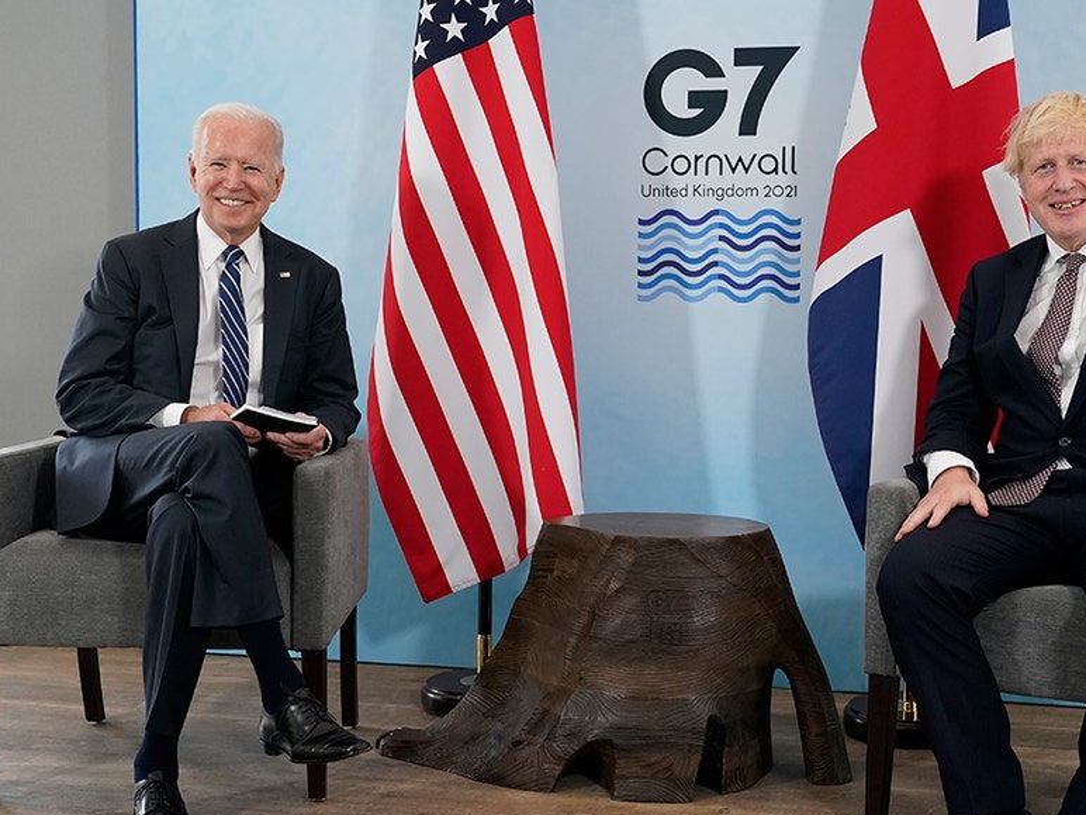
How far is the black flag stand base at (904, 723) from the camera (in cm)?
341.8
